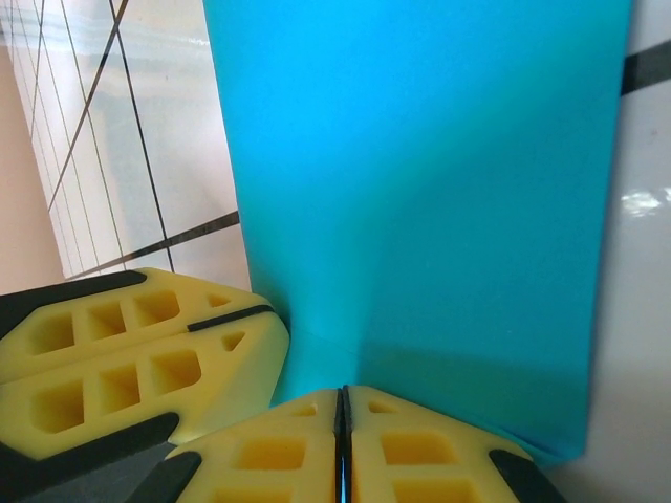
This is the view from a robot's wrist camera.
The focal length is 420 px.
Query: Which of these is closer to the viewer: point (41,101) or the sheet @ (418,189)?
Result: The sheet @ (418,189)
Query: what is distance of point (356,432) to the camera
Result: 6.9 cm
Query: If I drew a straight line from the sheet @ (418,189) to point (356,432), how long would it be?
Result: 4.3 cm
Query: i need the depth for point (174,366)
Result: 9.9 cm
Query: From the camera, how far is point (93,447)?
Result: 7.9 cm
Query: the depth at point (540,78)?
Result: 5.4 cm
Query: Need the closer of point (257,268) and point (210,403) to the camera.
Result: Point (210,403)
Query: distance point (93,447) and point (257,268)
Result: 6.0 cm
